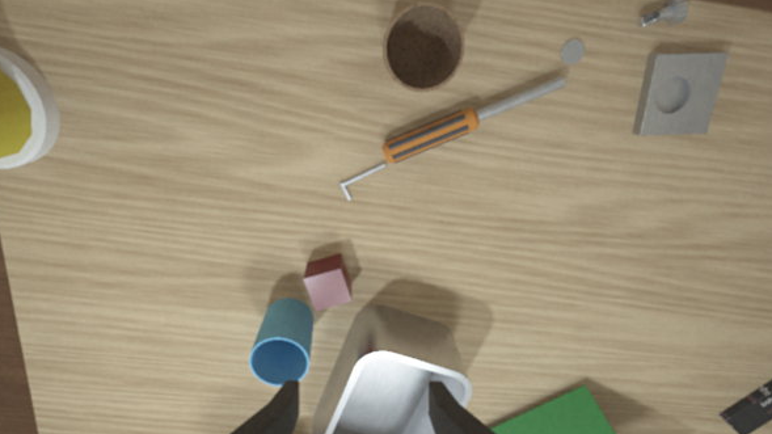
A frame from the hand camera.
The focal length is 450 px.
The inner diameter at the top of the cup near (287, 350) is 47 mm.
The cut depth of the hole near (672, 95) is 6 mm.
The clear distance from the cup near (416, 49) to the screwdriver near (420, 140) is 30 mm.
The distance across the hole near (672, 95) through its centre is 28 mm.
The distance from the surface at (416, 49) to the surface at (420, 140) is 68 mm.
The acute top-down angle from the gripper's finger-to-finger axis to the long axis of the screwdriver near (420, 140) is 22 degrees.
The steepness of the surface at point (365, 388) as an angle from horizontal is 0 degrees.
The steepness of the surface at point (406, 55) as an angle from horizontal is 0 degrees.
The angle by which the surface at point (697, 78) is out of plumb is 90 degrees.
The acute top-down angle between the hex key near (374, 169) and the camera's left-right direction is 25 degrees.
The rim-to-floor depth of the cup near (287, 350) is 61 mm.
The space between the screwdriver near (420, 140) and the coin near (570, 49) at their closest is 12 mm.
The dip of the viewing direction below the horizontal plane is 70 degrees.
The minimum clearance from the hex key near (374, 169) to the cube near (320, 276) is 51 mm.
